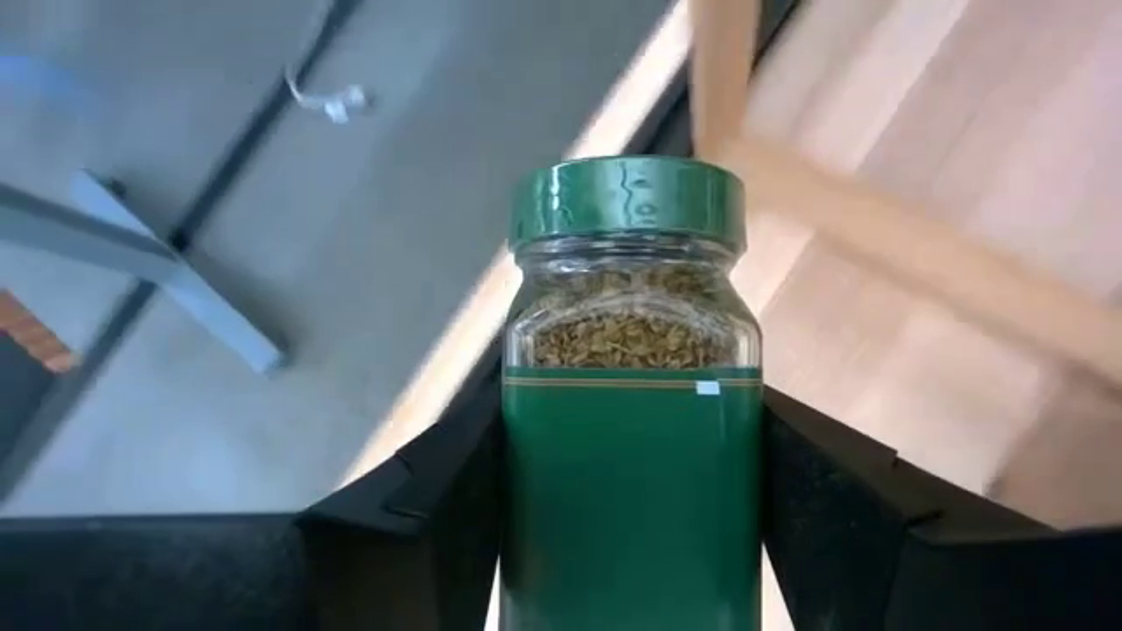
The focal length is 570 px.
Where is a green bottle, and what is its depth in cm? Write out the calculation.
Pixel: (632, 404)
Edges: (500, 393), (761, 393)
Apparent size = 761 - 500 = 261 px
Actual size ≈ 4.2 cm
Distance = focal length · actual size / apparent size = 570 · 4.2 / 261 = 9.2 cm
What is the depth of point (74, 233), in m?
0.984
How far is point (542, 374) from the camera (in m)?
0.088
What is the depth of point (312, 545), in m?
0.041
